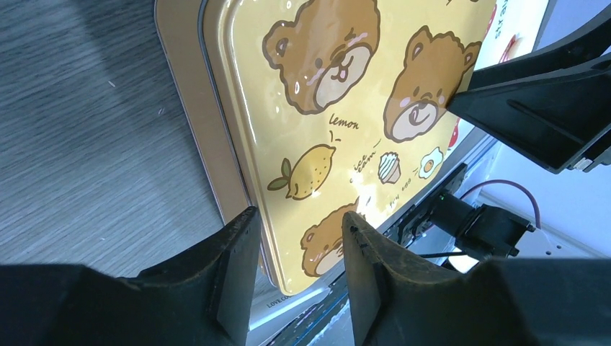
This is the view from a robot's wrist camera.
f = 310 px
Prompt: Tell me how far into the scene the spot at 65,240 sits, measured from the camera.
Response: 0.154 m.

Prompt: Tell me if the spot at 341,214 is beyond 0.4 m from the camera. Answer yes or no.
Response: No.

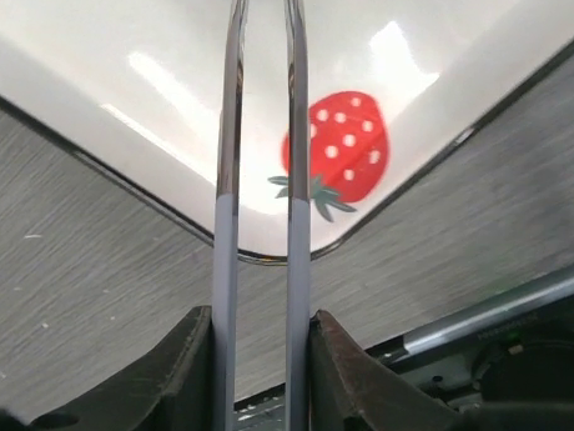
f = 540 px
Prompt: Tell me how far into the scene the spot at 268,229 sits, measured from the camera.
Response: 0.260 m.

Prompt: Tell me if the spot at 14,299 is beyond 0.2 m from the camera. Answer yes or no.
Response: Yes.

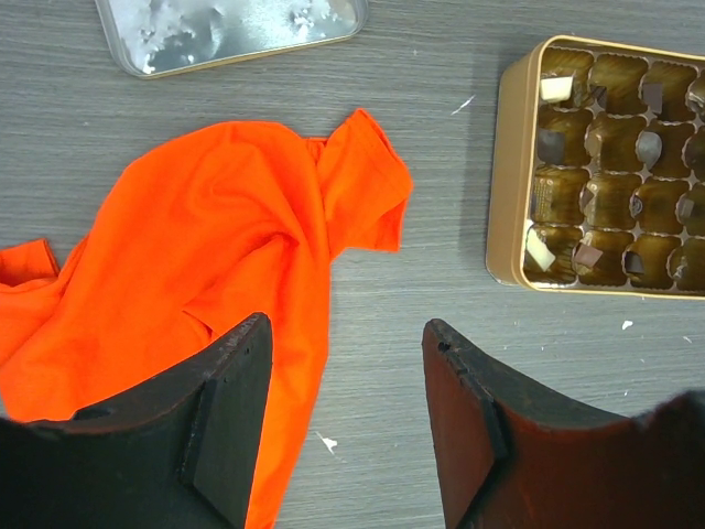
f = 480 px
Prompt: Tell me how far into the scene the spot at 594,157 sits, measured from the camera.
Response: 0.357 m.

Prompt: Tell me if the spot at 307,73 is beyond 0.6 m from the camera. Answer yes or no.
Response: No.

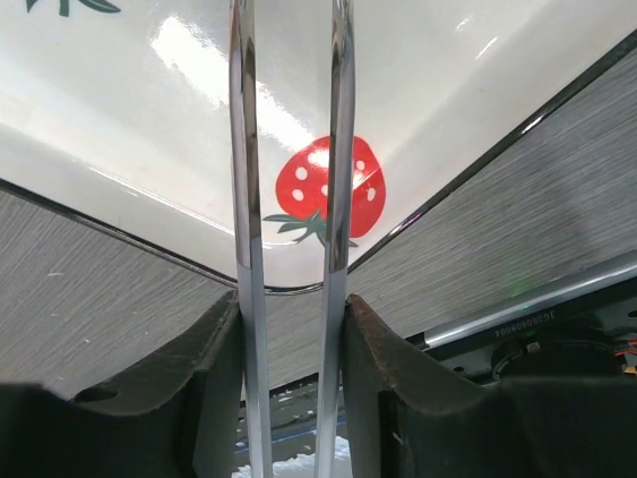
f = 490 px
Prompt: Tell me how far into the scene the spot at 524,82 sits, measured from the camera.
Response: 0.159 m.

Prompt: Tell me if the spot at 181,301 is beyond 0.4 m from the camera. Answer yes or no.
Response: No.

